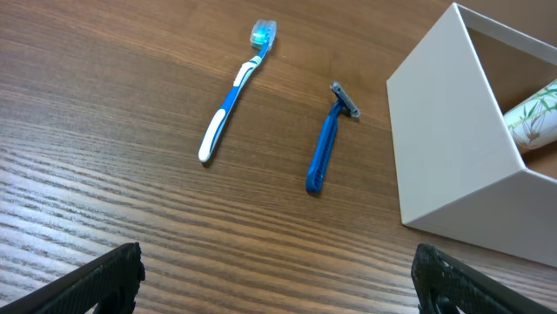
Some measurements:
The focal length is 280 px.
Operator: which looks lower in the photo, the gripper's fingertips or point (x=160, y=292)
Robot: point (x=160, y=292)
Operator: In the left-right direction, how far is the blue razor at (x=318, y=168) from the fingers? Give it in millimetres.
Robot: right 33 millimetres
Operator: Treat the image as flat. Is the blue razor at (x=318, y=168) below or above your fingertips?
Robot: above
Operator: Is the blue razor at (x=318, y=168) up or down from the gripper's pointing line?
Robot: down
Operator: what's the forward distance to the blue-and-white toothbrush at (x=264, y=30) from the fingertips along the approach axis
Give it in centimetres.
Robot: 25.9 centimetres
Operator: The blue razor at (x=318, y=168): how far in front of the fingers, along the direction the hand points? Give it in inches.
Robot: 5.2 inches
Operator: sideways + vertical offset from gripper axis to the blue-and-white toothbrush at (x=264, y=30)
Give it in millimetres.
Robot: left 16 millimetres, up 61 millimetres
